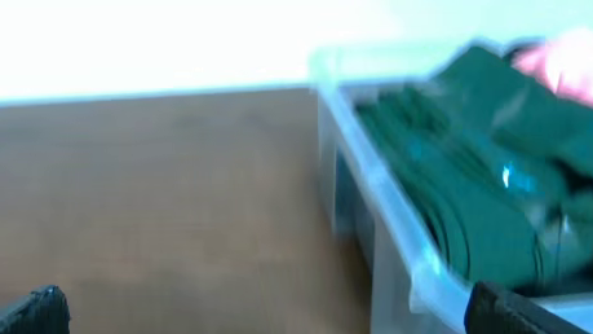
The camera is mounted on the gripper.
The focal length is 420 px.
<question>Estimate how far from the lens point (x=469, y=131) is. In cm, please. Return JSON.</question>
<answer>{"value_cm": 24.2}</answer>
<question>I'm wondering how far point (x=510, y=117) is from the container near (x=392, y=246). In cm, please. Return JSON.</question>
<answer>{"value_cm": 11.8}</answer>
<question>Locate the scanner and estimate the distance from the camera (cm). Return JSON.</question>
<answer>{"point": null, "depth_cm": null}</answer>
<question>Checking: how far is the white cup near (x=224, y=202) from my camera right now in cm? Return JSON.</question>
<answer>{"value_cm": null}</answer>
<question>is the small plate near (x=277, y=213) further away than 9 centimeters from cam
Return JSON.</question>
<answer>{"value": null}</answer>
